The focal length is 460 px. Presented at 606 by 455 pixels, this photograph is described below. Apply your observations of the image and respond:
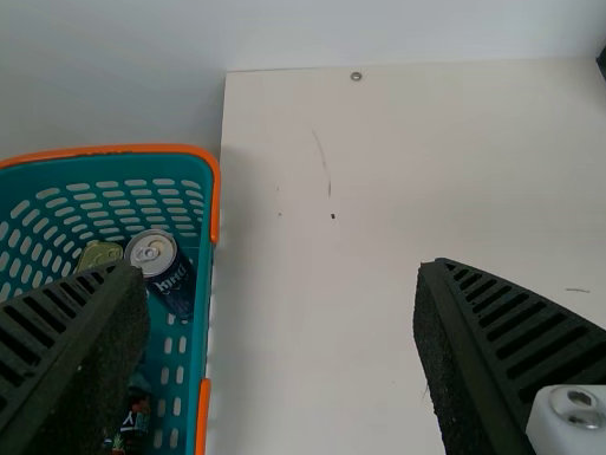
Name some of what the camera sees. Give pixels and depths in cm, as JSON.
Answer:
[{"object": "dark can", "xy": [170, 273], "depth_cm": 47.7}]

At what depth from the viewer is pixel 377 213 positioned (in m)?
0.502

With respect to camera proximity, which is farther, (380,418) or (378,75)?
(378,75)

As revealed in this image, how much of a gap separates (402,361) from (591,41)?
471mm

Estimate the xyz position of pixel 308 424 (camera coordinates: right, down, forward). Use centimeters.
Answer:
(0.5, 17.6, 40.9)

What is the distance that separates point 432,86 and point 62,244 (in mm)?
512

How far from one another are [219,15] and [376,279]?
34.8 cm

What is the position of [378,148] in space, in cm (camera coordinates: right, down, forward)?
(8.9, -9.3, 54.1)

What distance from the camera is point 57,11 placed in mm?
522

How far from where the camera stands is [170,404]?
55.5cm

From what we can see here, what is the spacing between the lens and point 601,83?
0.569 metres

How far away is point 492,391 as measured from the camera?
7.6cm

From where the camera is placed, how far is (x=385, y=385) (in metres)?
0.420

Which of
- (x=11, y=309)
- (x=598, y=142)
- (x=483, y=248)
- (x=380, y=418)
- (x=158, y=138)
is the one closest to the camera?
(x=11, y=309)

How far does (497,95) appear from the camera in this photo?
0.568 metres

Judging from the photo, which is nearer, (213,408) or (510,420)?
(510,420)

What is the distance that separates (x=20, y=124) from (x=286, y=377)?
1.793ft

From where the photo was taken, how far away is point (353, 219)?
19.70 inches
